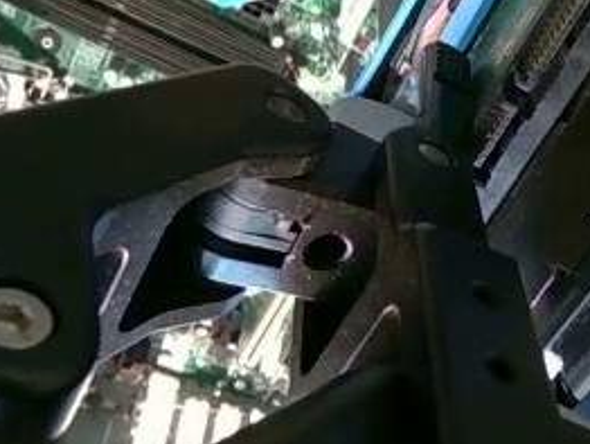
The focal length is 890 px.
Prompt: whether the spot at (5, 1) is farther from the viewer than the spot at (447, 323)
Yes or no?
Response: yes

Prompt: whether the spot at (48, 12) is farther from the viewer than the spot at (208, 138)
Yes or no?
Response: yes

Prompt: whether the spot at (176, 14) is farther from the viewer than the spot at (555, 127)
Yes or no?
Response: yes

Prompt: Where along the depth axis is the spot at (79, 30), counting from the camera? No need to be exact. Spell it out.
Response: forty-two centimetres

